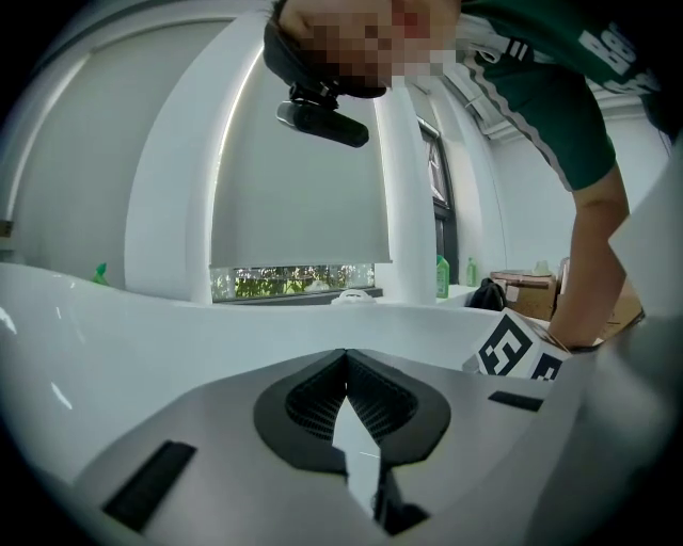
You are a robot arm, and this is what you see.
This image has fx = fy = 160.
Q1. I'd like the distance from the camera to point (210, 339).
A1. 9.4 inches.

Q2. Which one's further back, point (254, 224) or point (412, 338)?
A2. Point (254, 224).

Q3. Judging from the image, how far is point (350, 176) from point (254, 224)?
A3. 17.7 inches.

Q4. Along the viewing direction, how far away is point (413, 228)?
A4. 25.4 inches.

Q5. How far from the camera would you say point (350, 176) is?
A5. 25.3 inches.

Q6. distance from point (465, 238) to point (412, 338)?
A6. 48.1 inches.

